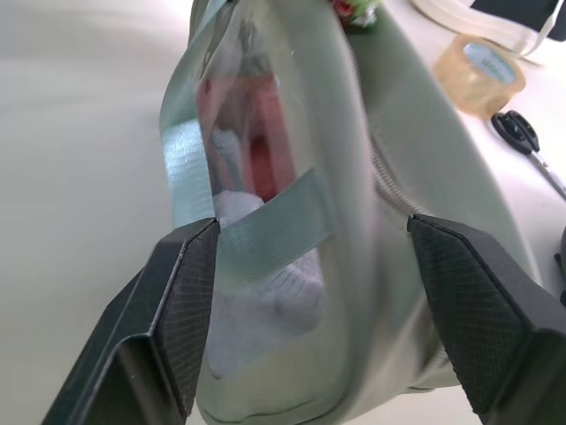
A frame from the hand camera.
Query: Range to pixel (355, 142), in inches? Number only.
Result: 3.9
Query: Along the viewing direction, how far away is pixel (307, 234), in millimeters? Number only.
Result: 101
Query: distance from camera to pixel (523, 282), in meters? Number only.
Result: 0.062
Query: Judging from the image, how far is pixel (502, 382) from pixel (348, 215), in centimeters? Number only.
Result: 4.9
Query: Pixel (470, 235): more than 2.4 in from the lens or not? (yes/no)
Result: yes
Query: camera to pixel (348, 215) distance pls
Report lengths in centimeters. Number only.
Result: 9.5
